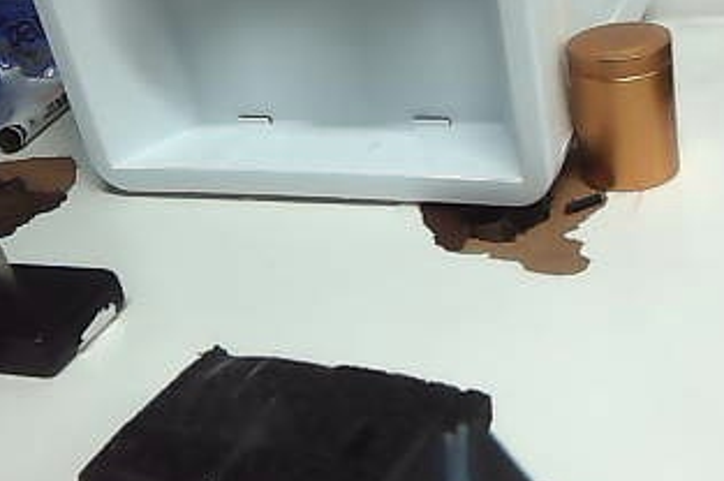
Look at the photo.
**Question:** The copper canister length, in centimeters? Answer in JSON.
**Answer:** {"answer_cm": 7.3}

